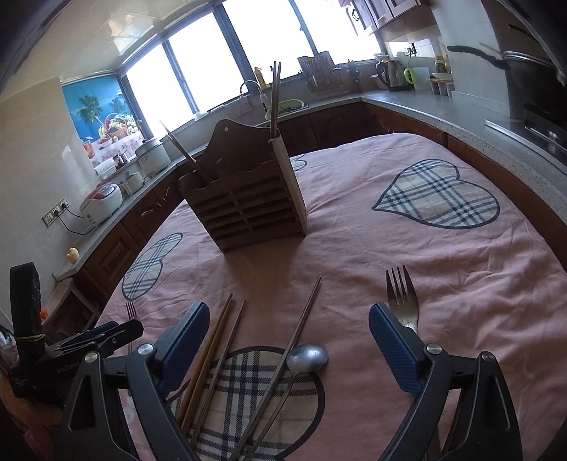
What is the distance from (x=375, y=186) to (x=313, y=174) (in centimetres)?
15.7

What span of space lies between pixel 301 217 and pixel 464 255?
8.67 inches

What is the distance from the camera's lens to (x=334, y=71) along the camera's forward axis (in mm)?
1278

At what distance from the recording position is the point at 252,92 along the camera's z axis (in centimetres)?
157.0

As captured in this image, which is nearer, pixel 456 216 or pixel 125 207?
pixel 456 216

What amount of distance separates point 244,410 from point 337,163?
483 mm

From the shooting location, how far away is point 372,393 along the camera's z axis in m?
0.13

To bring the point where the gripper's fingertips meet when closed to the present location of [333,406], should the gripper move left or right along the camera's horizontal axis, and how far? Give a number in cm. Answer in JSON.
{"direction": "right", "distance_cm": 3.5}

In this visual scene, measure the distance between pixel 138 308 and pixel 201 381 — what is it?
0.22 metres

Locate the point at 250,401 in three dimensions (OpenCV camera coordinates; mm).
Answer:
(-33, 141, 155)

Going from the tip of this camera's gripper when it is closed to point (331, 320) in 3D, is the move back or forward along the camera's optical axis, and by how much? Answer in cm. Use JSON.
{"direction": "forward", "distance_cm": 6.5}

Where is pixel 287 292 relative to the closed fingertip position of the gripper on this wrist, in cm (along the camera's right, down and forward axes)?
(-0.1, 1.8, 11.0)

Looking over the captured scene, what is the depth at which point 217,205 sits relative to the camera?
0.951 ft

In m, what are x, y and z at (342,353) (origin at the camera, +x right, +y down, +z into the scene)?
(0.047, 0.094, 0.165)

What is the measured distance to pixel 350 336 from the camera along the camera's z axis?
0.17 m

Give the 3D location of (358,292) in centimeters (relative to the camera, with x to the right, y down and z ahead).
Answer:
(7.1, 5.0, 20.8)

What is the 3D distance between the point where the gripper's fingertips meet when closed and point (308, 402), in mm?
95

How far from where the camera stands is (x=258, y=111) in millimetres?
1670

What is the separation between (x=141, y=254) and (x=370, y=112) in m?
1.31

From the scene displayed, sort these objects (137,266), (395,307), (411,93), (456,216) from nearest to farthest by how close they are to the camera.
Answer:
(395,307) → (456,216) → (137,266) → (411,93)

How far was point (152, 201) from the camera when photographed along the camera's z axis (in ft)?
4.03

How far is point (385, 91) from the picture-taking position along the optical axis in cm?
109.9

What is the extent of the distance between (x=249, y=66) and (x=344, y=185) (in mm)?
2003

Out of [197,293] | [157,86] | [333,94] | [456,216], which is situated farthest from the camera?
[157,86]

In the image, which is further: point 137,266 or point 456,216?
point 137,266

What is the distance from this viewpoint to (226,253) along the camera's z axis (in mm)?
343
